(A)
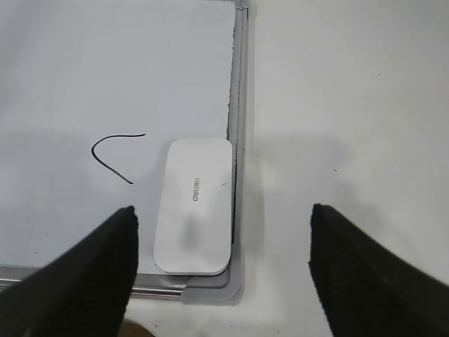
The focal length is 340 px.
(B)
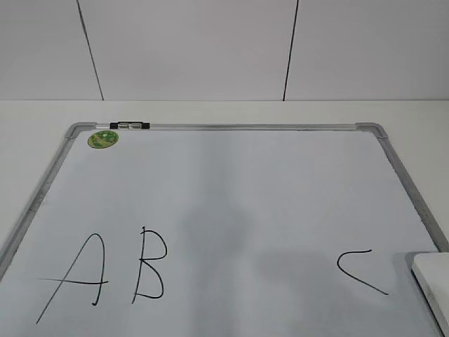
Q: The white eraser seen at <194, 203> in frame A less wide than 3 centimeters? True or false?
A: False.
